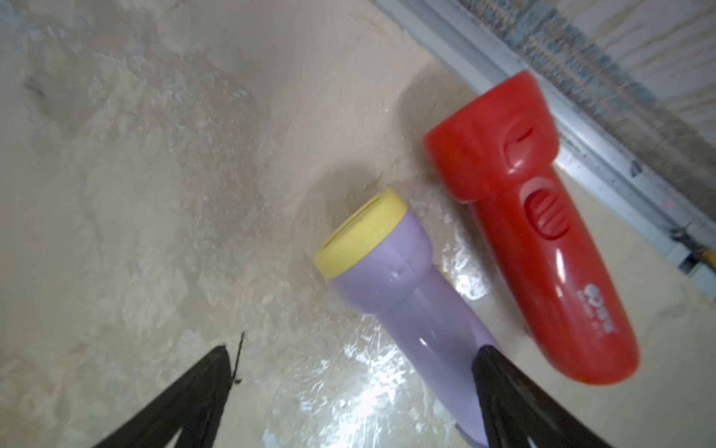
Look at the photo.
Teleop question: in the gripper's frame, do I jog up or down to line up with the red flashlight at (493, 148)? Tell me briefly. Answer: It's up in the gripper's frame.
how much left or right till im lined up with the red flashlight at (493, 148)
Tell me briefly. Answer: Looks like 5.0 centimeters right.
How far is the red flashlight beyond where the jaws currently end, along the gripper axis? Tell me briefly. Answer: About 3.1 centimeters along the axis.
